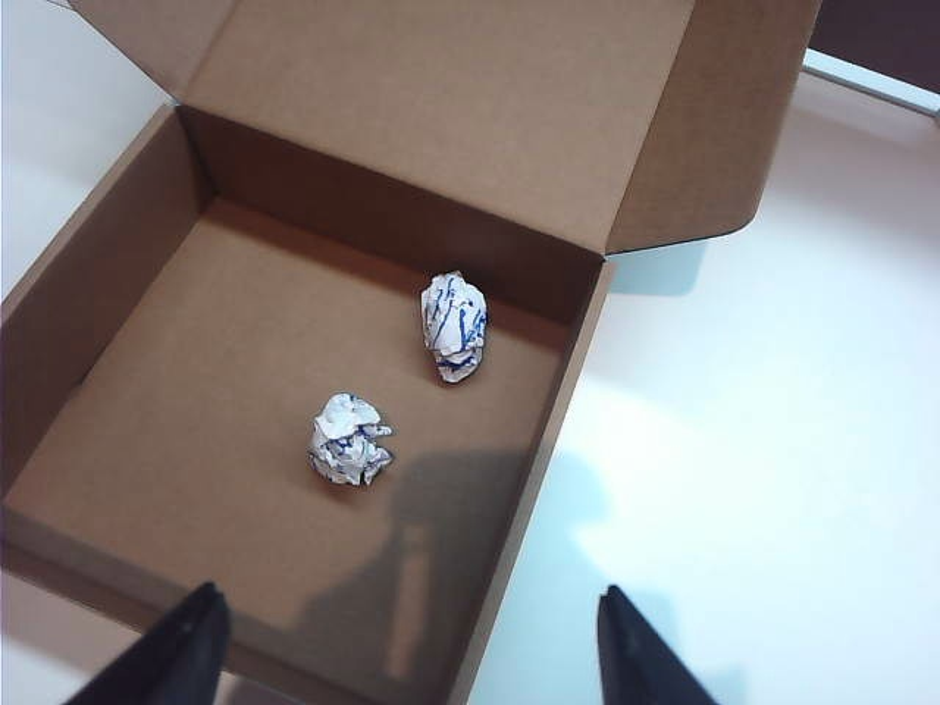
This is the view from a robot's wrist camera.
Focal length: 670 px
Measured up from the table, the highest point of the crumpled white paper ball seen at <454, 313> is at 33 mm.
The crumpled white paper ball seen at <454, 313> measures 27 mm across.
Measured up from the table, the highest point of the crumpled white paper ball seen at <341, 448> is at 33 mm.
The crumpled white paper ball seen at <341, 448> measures 36 mm across.
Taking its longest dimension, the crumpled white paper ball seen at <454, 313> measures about 49 mm.
